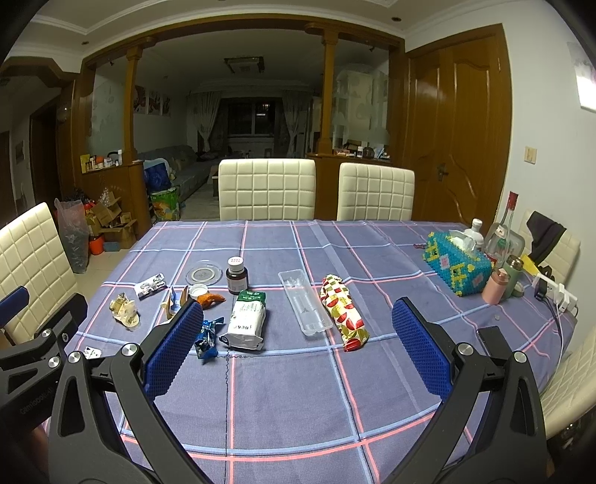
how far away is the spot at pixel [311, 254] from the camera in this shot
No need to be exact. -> Its depth is about 61 centimeters.
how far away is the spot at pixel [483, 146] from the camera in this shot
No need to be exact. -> Its depth is about 106 centimeters.
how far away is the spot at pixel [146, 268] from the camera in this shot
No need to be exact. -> Its depth is about 49 centimeters.
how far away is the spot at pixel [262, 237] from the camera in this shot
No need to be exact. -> Its depth is about 68 centimeters.
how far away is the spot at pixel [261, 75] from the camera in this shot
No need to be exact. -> Its depth is about 410 centimeters.
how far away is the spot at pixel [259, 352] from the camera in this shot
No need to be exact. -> Its depth is about 32 centimeters.
